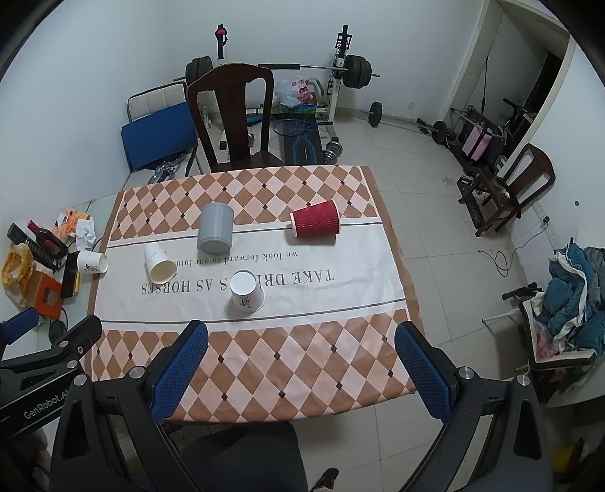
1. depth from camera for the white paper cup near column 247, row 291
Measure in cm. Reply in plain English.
Roughly 43.6 cm.
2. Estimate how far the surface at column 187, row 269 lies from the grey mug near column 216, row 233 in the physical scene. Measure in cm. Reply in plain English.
13.1 cm or so.
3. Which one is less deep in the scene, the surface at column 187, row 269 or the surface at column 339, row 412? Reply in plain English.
The surface at column 339, row 412.
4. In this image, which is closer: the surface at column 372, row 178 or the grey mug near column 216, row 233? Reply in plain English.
The grey mug near column 216, row 233 is closer to the camera.
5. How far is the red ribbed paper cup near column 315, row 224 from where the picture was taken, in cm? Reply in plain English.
It's roughly 55.4 cm from the lens.
